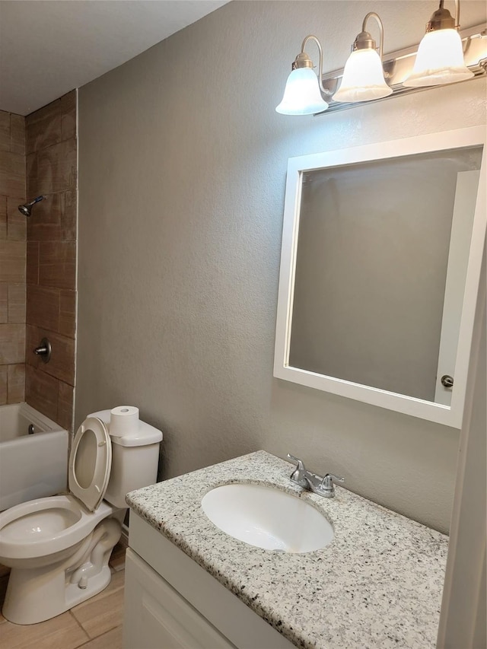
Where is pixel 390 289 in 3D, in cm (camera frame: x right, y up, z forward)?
(43, 10, 131)

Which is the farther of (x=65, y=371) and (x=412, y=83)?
(x=65, y=371)

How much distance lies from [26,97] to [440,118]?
261 centimetres

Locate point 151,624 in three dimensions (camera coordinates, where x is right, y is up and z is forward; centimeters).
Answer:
(-26, -84, 127)

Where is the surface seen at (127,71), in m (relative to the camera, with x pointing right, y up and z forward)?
(-0.58, 1.25, 2.24)

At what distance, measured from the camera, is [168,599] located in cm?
120

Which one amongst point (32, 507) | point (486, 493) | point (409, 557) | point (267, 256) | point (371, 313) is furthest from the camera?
point (32, 507)

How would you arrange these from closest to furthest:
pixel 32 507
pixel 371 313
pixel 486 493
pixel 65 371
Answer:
pixel 486 493
pixel 371 313
pixel 32 507
pixel 65 371

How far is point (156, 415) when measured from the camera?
7.12ft

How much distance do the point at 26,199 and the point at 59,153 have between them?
0.59 m

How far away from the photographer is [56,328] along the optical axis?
2912 millimetres

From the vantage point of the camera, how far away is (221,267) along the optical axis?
71.1 inches

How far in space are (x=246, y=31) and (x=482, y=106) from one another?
961mm

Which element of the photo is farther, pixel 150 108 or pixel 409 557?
pixel 150 108

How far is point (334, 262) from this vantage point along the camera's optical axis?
1.44 metres

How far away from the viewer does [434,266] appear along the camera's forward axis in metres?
1.20

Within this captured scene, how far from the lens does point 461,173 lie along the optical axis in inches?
45.1

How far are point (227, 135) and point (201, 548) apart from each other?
1431 millimetres

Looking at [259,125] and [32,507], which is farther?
[32,507]

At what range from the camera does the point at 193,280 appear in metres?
1.93

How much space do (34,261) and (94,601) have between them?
2164 mm

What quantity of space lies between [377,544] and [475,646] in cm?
70

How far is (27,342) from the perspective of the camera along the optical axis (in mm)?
3287
